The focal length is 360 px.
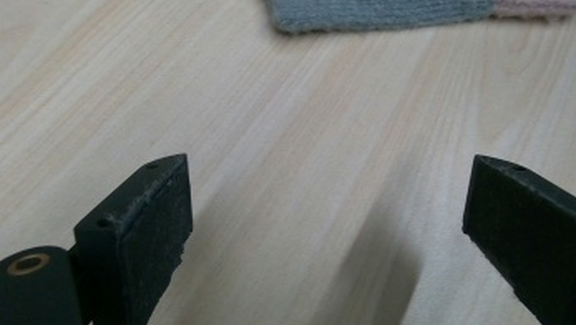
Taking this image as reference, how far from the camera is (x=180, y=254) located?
0.083 meters

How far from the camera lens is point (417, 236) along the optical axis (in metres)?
0.118

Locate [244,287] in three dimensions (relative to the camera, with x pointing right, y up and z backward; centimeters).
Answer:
(-1.2, -3.6, -10.6)

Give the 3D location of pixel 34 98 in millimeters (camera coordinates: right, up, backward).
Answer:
(-85, 21, -121)

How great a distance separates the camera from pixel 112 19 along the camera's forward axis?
13.8 centimetres

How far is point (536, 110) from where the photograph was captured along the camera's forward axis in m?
0.145

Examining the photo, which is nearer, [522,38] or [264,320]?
[264,320]

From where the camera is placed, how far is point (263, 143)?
125mm

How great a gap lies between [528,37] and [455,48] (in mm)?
41

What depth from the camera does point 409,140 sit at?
13.2 centimetres

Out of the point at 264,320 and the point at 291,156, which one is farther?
the point at 291,156

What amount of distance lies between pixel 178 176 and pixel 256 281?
44 millimetres

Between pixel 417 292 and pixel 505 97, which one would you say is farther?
pixel 505 97

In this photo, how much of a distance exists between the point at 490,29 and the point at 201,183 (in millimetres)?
145

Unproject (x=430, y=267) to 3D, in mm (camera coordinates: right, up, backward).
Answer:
(45, -34, -114)

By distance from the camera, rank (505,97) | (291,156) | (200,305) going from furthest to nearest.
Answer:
(505,97) → (291,156) → (200,305)

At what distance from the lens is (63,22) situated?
135mm

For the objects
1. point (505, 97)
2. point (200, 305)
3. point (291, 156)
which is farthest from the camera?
point (505, 97)

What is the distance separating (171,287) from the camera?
0.104m

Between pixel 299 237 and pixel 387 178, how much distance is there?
38mm

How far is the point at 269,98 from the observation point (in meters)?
0.132

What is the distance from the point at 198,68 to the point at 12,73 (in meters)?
0.062

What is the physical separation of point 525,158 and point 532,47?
60 mm
